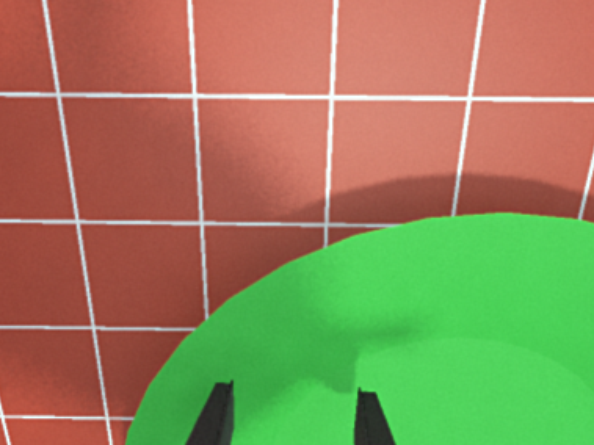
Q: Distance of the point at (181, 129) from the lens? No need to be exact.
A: 11 cm
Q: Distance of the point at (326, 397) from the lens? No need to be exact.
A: 13 cm
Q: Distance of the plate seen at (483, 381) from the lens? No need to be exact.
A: 13 cm
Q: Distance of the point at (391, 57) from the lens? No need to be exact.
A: 11 cm
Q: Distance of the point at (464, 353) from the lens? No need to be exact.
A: 13 cm
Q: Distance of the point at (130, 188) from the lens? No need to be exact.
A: 12 cm
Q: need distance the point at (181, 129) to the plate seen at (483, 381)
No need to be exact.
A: 9 cm
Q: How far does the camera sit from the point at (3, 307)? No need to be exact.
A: 13 cm
